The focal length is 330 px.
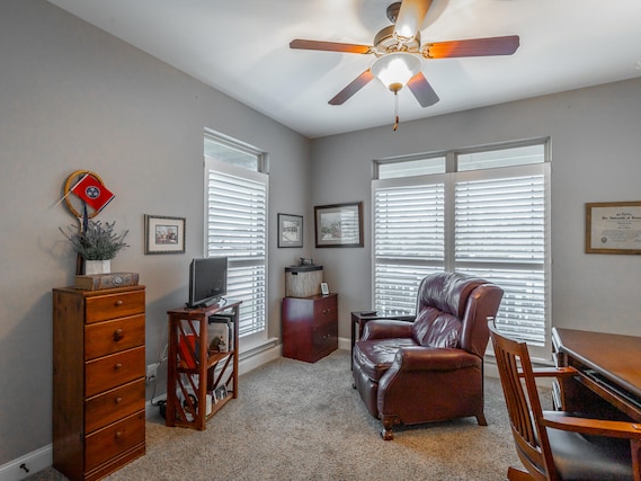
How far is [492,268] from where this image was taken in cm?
348

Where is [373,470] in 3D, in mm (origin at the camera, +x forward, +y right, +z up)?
(1994, 323, -1394)

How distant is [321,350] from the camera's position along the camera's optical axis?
3957 millimetres

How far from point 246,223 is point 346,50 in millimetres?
2143

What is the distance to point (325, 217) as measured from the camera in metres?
4.52

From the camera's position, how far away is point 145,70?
266 cm

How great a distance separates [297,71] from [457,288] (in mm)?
2301

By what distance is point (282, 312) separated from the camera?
408 cm

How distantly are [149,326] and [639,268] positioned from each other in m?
4.24

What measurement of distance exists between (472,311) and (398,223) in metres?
1.79

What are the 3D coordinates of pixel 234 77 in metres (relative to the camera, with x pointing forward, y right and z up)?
(3.01, -0.77, 1.48)

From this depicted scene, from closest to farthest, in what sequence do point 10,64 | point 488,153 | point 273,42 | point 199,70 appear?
point 10,64
point 273,42
point 199,70
point 488,153

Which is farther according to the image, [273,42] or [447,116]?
[447,116]

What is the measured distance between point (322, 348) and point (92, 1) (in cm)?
367

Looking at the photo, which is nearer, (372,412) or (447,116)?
(372,412)

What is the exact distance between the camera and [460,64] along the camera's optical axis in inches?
107

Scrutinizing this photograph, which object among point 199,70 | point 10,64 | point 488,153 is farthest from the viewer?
point 488,153

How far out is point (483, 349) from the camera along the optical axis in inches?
95.9

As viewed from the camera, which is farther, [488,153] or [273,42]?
[488,153]

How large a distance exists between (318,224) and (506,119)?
2.52 meters

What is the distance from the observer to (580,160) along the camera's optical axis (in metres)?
3.11

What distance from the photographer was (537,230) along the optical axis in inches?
129

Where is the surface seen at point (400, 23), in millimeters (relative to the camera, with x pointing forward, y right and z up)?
(1721, 421, 1138)
